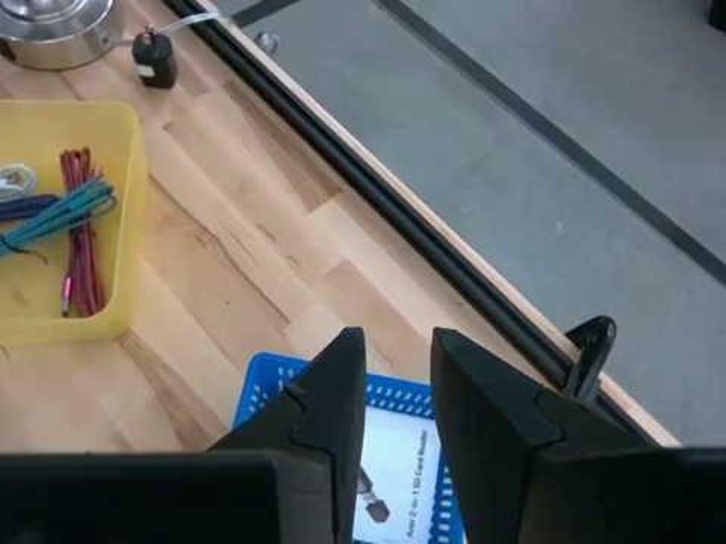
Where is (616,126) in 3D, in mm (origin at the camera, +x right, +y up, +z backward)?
(891, 513, -1725)

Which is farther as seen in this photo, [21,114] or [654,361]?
[654,361]

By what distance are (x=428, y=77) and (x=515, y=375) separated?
177.0 centimetres

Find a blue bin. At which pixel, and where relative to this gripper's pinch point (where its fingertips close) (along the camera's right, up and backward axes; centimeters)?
(268,372), offset (-7.4, -5.0, -22.4)

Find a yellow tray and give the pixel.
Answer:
(15,316)

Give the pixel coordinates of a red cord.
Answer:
[76, 227]

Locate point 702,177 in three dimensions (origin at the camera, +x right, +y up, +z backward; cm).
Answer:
(116.4, 32.4, -167.9)

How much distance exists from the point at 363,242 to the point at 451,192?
1124 mm

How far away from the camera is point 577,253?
58.15 inches

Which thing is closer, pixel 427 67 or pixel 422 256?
pixel 422 256

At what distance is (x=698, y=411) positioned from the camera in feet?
4.317

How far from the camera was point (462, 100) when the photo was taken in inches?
65.98

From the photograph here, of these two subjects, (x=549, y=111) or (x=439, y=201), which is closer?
(x=439, y=201)

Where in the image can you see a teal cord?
(2, 241)

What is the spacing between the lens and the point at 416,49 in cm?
175.4

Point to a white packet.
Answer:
(400, 484)

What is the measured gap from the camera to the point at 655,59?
1903 mm

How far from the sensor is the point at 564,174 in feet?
5.250

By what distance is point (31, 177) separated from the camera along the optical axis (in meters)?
0.408

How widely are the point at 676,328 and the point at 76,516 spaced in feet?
5.479

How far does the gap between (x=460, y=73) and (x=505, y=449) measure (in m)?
1.842

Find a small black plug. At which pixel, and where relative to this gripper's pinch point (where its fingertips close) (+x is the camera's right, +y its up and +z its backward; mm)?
(155, 56), offset (-203, 219, -344)

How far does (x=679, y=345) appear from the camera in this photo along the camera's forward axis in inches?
54.88
